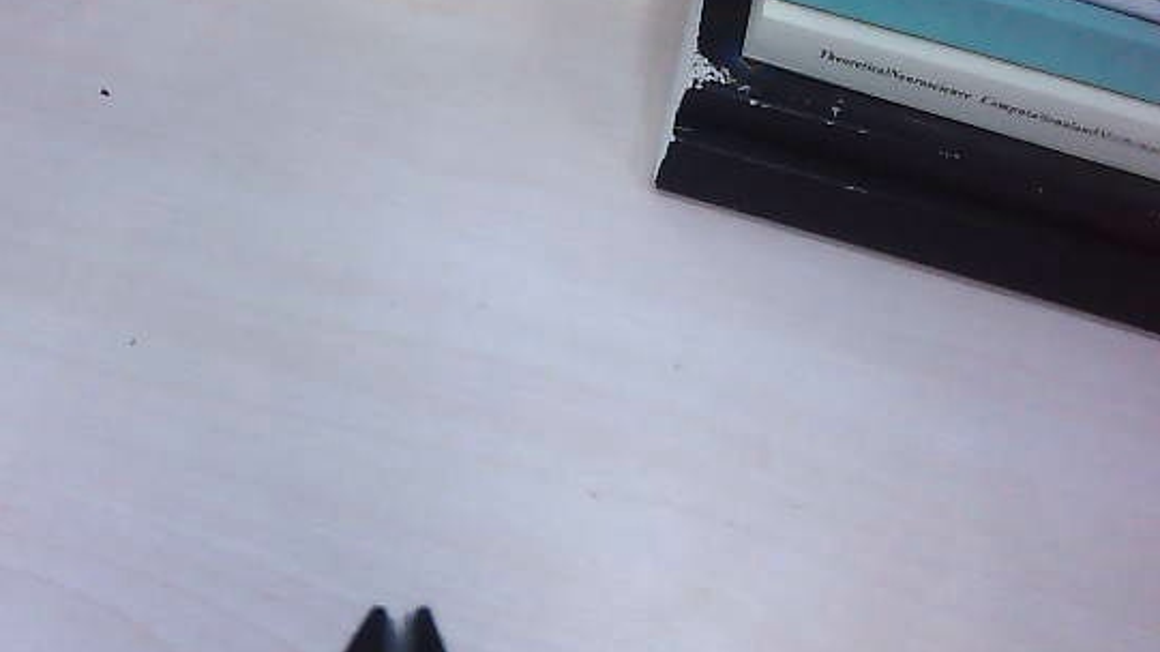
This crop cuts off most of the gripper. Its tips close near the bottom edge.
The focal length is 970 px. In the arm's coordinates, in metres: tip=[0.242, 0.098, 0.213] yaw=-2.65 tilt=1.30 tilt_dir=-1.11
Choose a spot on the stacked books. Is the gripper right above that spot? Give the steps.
Stacked books: at (959, 76)
Spot straight below the gripper: below the picture
Gap right in the picture ~ 0.196 m
Gap up in the picture ~ 0.267 m
Picture right, in the arm's axes = (cos(yaw), sin(yaw)) = (cos(-2.65), sin(-2.65)) = (-0.882, -0.472)
Picture up, in the arm's axes = (-sin(yaw), cos(yaw)) = (0.472, -0.882)
Move = gap right * picture right + gap up * picture up = 0.196 * (-0.882, -0.472) + 0.267 * (0.472, -0.882) = (-0.047, -0.328) m
Goal = tip + move = (0.242, 0.098) + (-0.047, -0.328) = (0.195, -0.230) m
Distance to move = sqrt((-0.047)**2 + (-0.328)**2) = 0.331 m
Lined up (within 0.02 m)? 0.331 >= 0.02, so no
